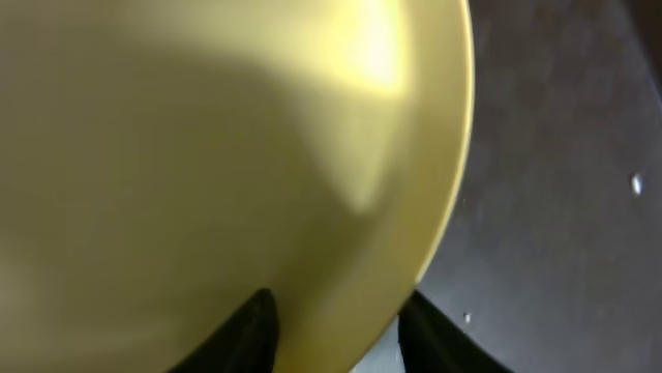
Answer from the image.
Q1. Is the yellow plate near column 208, row 155 nearer the camera than the spot at pixel column 606, row 218, or is it the reverse?
A1. the yellow plate near column 208, row 155

Q2. Is the spot at pixel column 264, row 267 nearer the camera than the spot at pixel column 455, row 342, or is it the reverse?
A2. the spot at pixel column 455, row 342

Q3. Is the spot at pixel column 459, row 335 nearer the camera than the spot at pixel column 562, row 281, or is it the reverse?
A3. the spot at pixel column 459, row 335

Q4. Give me the range from the camera to the spot at pixel column 37, row 171.
A4. 3.2 inches

Q5. If you stretched a string from the yellow plate near column 208, row 155 straight to the spot at pixel column 562, row 281, how long would it be?
A5. 5.0 inches

Q6. how far the spot at pixel column 264, row 267 from the spot at pixel column 606, row 218
A6. 4.8 inches

